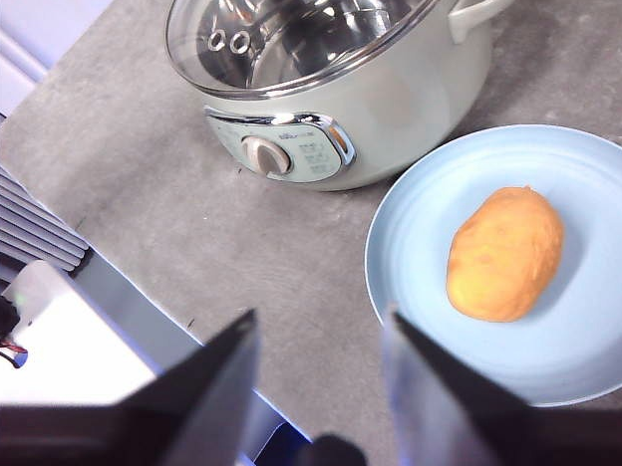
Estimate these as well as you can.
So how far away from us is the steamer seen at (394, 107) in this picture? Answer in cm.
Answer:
30.4
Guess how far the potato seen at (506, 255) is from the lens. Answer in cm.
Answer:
26.1
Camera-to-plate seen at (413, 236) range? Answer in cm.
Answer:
34.6
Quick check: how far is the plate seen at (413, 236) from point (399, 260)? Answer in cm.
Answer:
2.3
